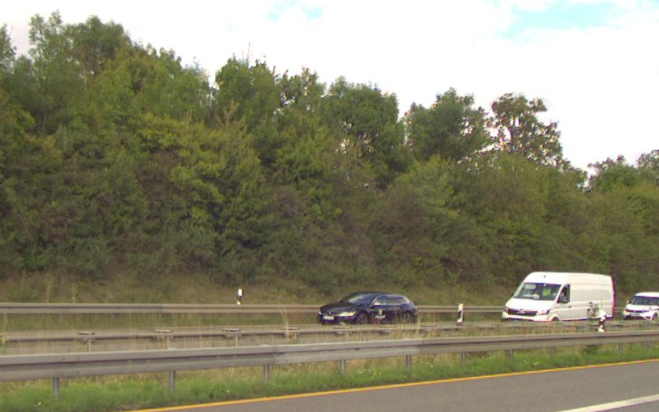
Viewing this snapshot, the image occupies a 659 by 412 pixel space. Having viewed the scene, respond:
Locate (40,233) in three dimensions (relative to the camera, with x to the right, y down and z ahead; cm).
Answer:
(-1034, 86, 2814)

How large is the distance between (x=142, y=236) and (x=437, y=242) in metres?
21.3

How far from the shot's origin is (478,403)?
1183 centimetres

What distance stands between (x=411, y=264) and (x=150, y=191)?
16785mm

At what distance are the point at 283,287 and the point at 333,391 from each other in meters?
23.7

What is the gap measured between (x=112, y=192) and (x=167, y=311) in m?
5.54

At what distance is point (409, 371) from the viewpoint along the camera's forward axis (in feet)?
50.5

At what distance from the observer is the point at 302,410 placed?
10.5 meters

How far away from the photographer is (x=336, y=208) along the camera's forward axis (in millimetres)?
42035

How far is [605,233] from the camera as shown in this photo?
62695mm

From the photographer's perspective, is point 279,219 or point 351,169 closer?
point 279,219

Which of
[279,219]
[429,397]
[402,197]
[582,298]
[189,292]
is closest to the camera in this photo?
[429,397]

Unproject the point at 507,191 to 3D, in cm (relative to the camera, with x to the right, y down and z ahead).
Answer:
(1116, -77, 5534)

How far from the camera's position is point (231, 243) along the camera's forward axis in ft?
114

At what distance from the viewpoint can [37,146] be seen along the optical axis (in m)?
32.5

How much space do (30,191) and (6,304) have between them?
619cm

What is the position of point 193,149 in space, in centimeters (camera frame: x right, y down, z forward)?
(-591, -240, 3537)

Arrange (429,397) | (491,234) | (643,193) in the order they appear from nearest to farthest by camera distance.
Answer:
(429,397), (491,234), (643,193)

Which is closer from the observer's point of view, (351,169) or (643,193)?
(351,169)

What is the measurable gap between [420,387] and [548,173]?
172ft

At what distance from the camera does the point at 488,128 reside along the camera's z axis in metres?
64.2

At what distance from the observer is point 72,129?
32.6 metres
